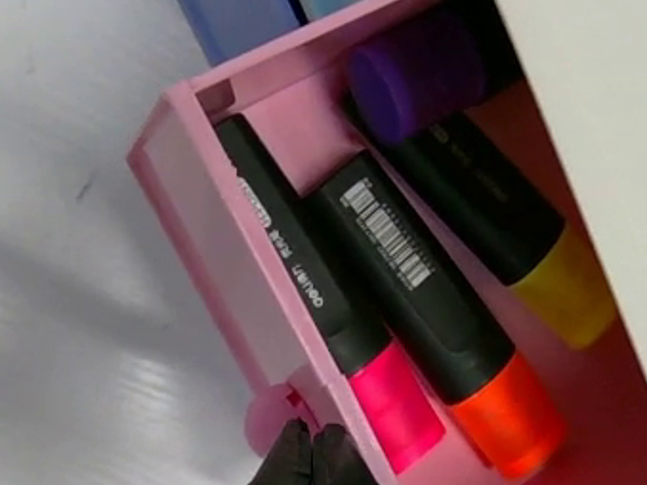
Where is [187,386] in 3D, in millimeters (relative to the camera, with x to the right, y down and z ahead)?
(-51, 55, 282)

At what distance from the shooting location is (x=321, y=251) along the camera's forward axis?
0.603 ft

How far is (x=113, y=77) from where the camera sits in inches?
10.91

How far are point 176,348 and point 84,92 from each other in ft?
0.319

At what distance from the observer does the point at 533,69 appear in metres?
0.151

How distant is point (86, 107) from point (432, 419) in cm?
16.6

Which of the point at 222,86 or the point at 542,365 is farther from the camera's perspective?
the point at 542,365

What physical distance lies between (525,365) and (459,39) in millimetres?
88

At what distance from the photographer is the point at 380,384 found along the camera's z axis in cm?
18.8

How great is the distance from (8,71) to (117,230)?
0.064 metres

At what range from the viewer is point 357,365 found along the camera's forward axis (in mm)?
185

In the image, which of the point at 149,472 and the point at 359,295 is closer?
the point at 359,295

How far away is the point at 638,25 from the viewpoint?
0.527 feet

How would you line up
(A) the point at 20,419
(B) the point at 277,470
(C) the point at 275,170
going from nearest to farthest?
(B) the point at 277,470 → (C) the point at 275,170 → (A) the point at 20,419

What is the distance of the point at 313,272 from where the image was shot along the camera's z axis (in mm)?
182

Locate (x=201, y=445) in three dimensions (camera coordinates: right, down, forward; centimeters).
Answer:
(-4.7, 7.8, 28.3)

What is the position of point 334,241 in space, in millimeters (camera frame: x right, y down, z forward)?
(3, 0, 189)

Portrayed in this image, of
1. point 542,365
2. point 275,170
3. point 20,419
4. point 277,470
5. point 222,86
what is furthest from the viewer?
point 20,419

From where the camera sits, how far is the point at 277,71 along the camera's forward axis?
6.56 inches

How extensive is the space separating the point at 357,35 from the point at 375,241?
0.160 feet

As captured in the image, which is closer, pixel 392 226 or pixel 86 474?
pixel 392 226

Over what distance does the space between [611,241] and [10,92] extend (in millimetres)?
205

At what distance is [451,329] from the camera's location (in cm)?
19.3
